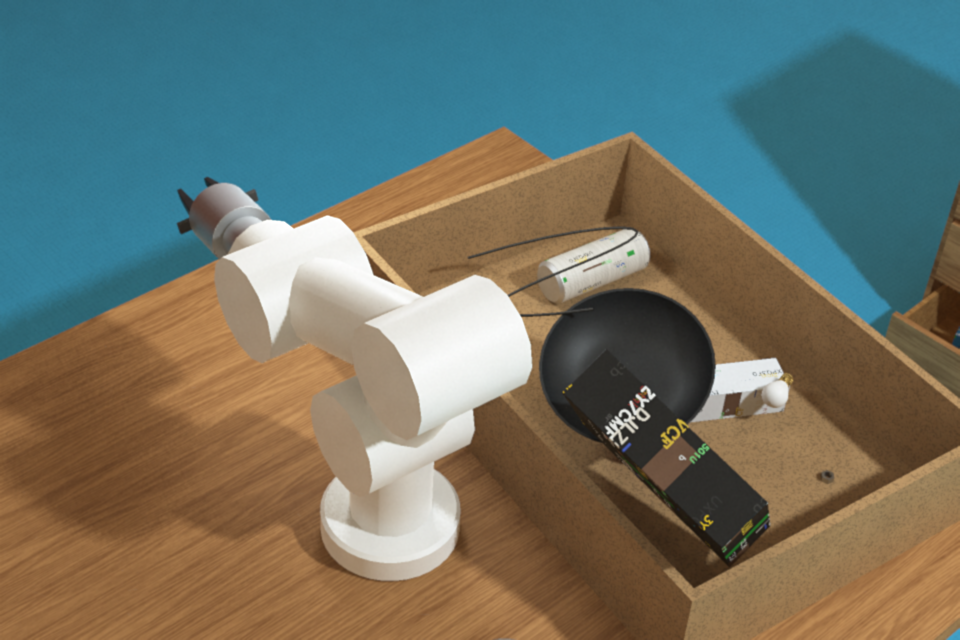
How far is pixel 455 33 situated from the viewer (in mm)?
3450

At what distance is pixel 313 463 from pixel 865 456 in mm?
592

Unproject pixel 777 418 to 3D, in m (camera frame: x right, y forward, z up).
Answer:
(0.327, 1.736, -0.108)

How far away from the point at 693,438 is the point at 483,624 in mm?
287

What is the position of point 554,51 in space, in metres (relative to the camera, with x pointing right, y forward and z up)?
(0.161, 3.416, 0.581)

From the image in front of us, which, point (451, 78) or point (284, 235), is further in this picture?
point (451, 78)

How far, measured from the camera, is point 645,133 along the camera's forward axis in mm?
3200

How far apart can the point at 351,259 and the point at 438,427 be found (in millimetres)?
184

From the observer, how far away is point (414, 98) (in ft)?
10.67

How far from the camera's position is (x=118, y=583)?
1.52 meters

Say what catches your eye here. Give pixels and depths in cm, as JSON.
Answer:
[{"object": "bulb", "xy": [777, 391], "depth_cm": 168.4}, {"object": "can", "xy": [595, 269], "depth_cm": 184.7}]

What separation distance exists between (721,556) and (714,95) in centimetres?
197.8

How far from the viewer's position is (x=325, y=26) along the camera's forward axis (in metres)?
3.44

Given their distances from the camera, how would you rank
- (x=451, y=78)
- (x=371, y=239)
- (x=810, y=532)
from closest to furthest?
(x=810, y=532), (x=371, y=239), (x=451, y=78)

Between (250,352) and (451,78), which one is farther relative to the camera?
(451,78)

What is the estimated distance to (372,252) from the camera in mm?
1732

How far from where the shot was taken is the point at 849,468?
5.528 ft

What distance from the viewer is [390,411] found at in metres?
1.34
